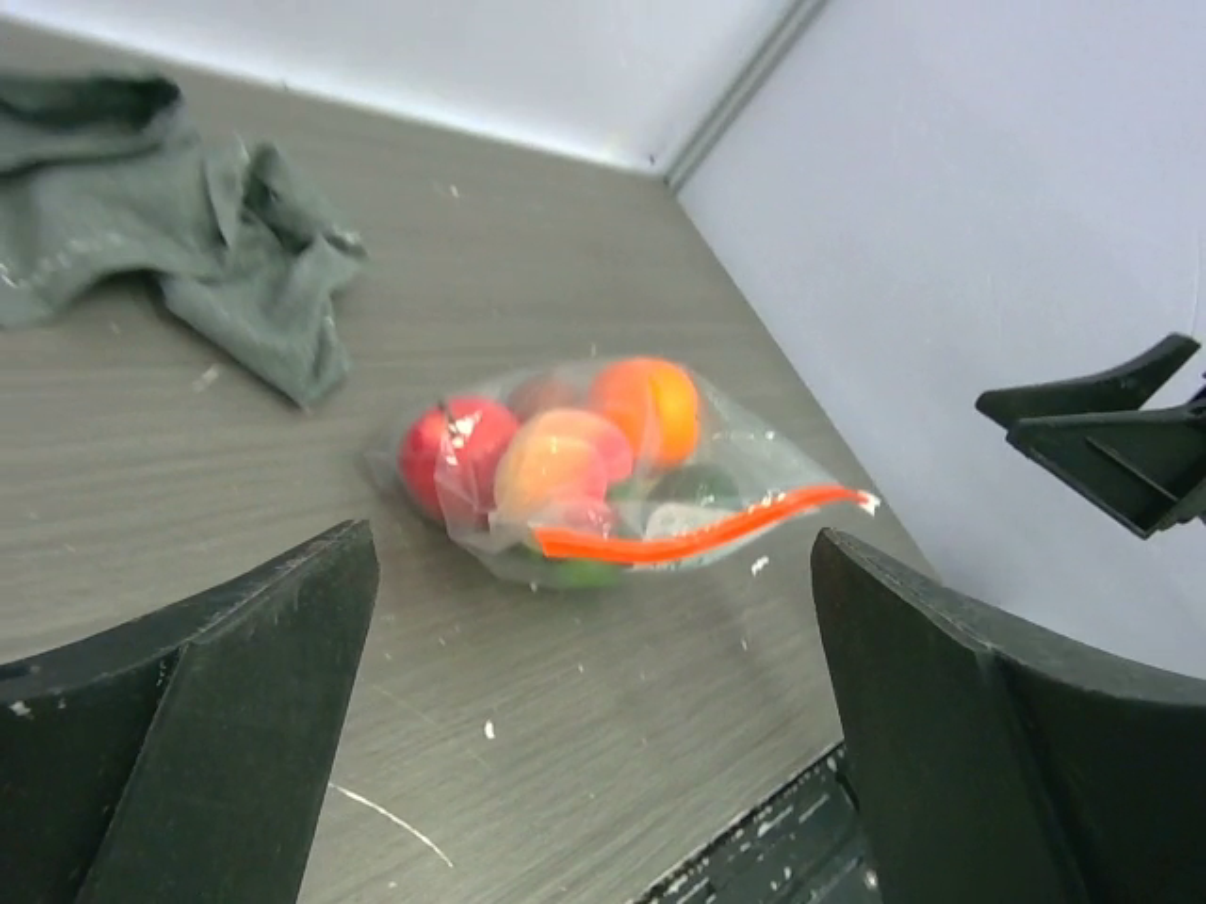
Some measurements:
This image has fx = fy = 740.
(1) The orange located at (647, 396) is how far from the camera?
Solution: It's 44.7 cm away.
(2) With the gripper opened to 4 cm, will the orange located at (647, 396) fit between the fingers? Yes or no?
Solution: No.
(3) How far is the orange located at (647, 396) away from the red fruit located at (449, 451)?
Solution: Somewhere around 12.2 cm.
